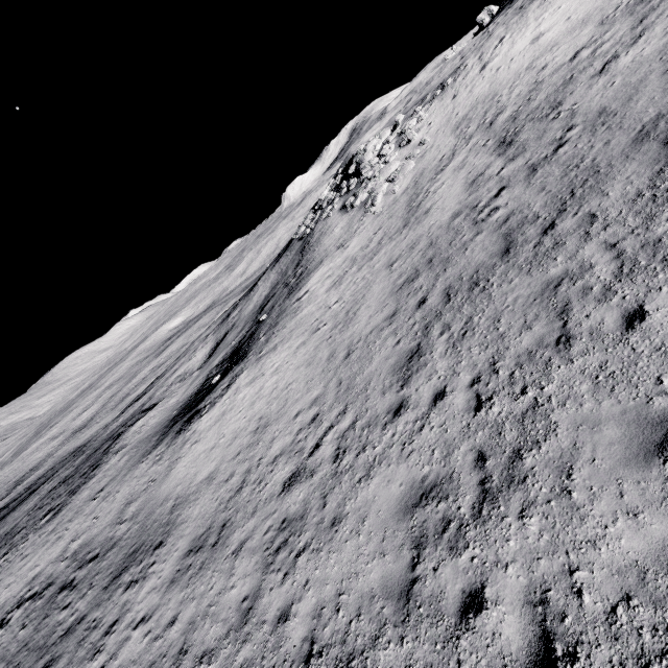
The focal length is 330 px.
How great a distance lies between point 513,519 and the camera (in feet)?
18.1

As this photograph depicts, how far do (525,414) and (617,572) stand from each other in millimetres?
2699

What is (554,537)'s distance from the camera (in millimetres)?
4996

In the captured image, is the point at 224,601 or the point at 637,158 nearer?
the point at 224,601

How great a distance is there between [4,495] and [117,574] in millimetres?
97479

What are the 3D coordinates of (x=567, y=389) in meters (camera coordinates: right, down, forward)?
(4.44, 1.06, 6.36)

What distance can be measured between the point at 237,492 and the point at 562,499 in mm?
9481

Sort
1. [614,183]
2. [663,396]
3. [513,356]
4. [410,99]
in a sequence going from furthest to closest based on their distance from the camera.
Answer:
[410,99] > [614,183] > [513,356] > [663,396]

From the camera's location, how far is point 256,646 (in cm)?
691

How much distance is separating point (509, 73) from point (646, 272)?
17488 mm

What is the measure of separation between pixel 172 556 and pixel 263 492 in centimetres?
393

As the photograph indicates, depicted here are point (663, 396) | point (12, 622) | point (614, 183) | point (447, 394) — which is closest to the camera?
point (663, 396)

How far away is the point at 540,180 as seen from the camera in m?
11.3

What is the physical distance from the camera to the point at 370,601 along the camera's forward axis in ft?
20.0

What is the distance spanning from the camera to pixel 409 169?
795 inches

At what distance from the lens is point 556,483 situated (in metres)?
5.44

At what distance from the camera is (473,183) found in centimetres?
1437

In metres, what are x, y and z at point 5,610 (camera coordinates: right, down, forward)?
(-15.26, 12.83, 15.52)

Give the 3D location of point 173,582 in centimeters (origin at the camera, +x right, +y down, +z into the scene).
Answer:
(-477, 741, 995)

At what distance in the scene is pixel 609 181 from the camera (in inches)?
359

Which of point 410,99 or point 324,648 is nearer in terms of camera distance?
point 324,648

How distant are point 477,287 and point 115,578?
52.5ft
